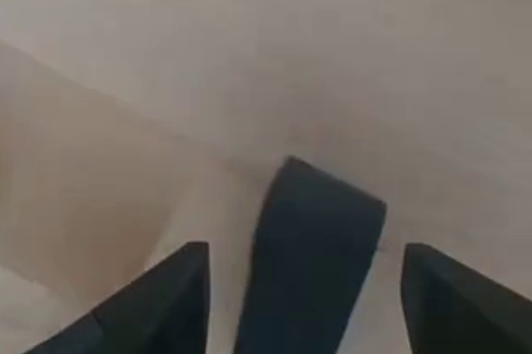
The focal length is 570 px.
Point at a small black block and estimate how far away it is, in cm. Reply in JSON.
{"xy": [320, 225], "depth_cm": 12.6}
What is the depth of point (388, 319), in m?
0.13
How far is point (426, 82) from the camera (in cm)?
12.5
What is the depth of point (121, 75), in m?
0.13
